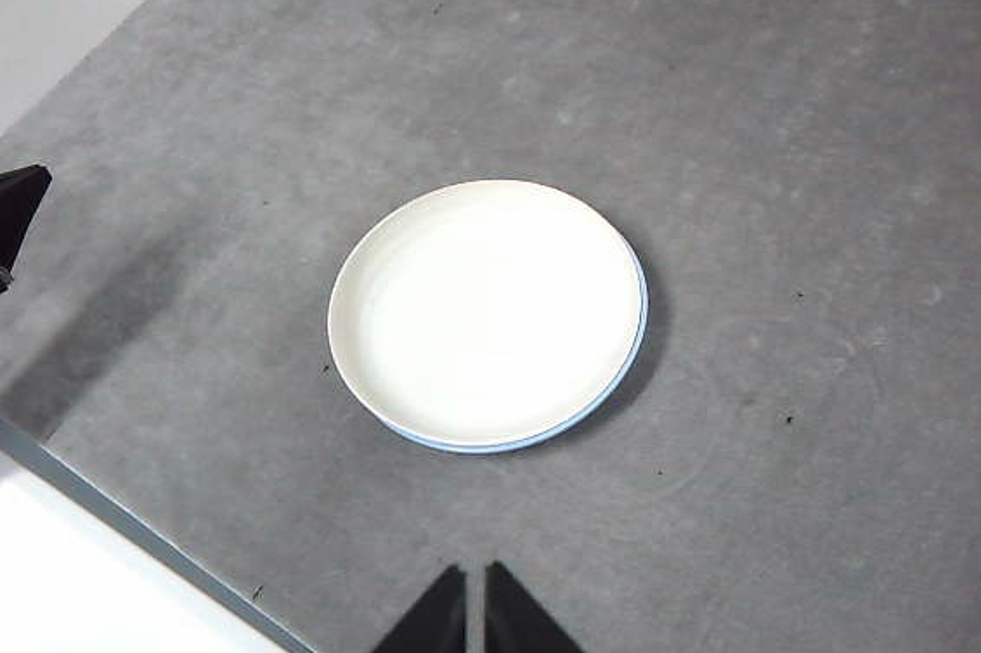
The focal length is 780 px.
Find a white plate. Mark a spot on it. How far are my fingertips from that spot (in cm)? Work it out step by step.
Where the fingertips would meet: at (477, 590), depth ~ 12.3 cm
White plate: at (486, 317), depth ~ 51.7 cm
Forward = object depth - fingertip depth = 51.7 - 12.3 = 39.4 cm
Right of the fingertips ~ 0.9 cm
Down from the fingertips ~ -8.6 cm
Total distance = sqrt(forward**2 + right**2 + down**2) = sqrt(39.4**2 + 0.9**2 + (-8.6)**2) = 40.3 cm
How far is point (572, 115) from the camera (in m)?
0.594
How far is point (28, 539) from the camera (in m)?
0.523
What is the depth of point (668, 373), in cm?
47.4
